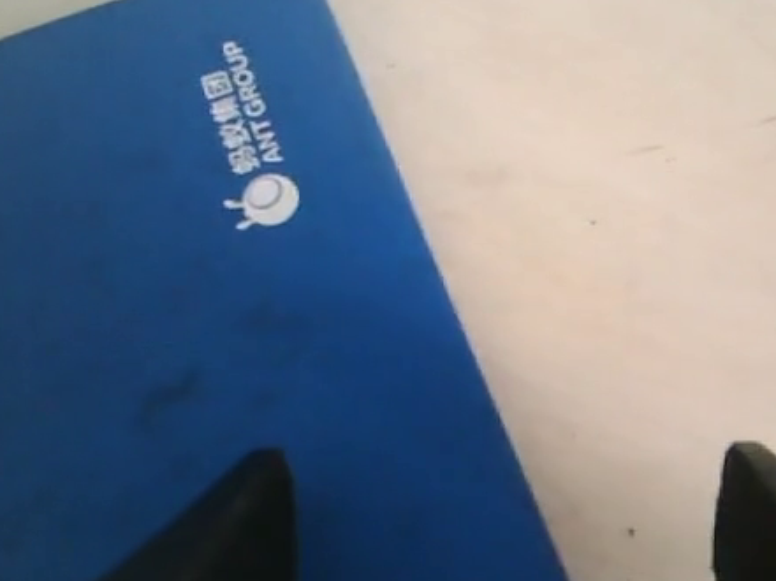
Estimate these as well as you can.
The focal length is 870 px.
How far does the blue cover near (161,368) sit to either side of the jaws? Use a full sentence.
I need to move sideways to line up with the blue cover near (161,368), and the move is 52 millimeters left.

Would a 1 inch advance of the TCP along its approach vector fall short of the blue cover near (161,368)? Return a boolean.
false

